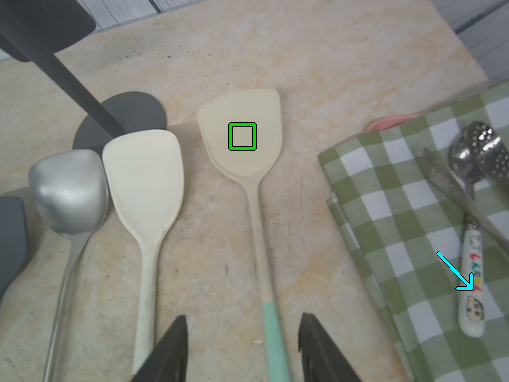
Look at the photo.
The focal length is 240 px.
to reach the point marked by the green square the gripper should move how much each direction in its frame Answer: About 8 millimetres to the left, 12 millimetres up and 209 millimetres forward.
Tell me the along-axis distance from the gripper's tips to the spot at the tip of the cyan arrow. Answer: Looks like 73 millimetres.
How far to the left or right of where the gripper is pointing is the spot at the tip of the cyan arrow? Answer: 180 millimetres to the right or so.
